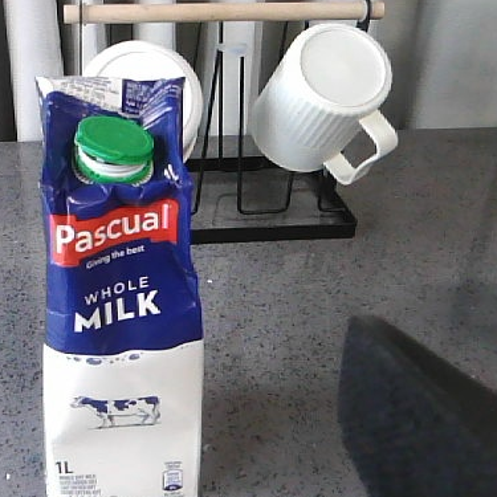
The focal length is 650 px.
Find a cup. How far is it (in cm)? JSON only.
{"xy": [325, 92], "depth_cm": 44.5}
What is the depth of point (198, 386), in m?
0.285
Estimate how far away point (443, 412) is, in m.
0.078
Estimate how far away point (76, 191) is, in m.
0.239
